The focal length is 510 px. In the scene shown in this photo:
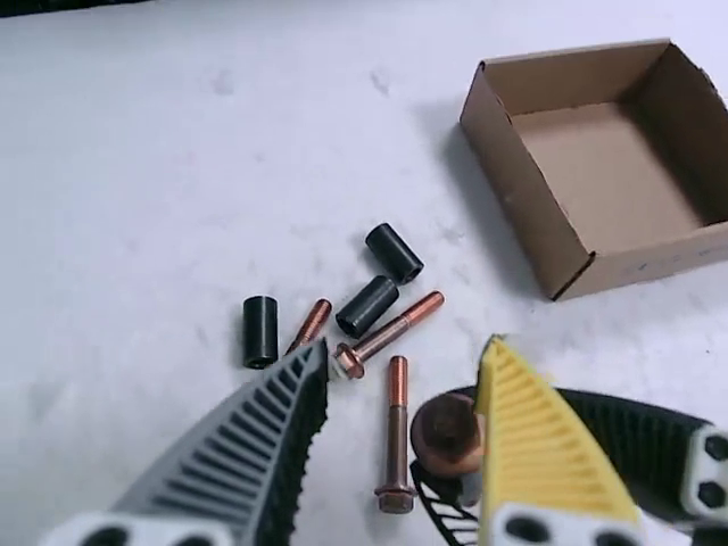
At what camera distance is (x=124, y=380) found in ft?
0.822

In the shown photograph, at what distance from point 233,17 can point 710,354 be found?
1.275 ft

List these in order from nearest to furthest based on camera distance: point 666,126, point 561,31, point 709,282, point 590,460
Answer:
1. point 590,460
2. point 709,282
3. point 666,126
4. point 561,31

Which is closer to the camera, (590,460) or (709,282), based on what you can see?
(590,460)

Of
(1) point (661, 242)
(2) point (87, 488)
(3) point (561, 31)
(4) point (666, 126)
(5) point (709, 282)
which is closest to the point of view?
(2) point (87, 488)

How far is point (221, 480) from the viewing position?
0.085 meters

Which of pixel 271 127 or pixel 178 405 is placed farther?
pixel 271 127

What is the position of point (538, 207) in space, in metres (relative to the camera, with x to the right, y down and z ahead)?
(0.098, -0.037, 0.291)

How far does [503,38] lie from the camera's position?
0.410 m

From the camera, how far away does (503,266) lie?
12.13 inches

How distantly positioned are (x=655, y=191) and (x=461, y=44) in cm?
17.9

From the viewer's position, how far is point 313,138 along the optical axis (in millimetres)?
337

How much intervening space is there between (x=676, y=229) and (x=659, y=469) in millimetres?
262

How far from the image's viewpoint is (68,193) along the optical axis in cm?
29.7

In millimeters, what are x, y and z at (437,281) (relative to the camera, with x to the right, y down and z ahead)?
(42, 5, 297)

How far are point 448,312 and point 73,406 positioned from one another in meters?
0.194

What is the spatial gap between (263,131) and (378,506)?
23.4 cm

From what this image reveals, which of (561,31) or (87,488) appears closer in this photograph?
(87,488)

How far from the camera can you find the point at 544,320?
11.58 inches

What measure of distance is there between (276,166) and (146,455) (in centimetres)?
18.0

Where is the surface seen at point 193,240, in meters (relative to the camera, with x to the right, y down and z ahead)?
(-0.097, -0.018, 0.292)

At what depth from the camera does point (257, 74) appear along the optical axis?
1.177 ft

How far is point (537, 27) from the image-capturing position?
0.423 metres
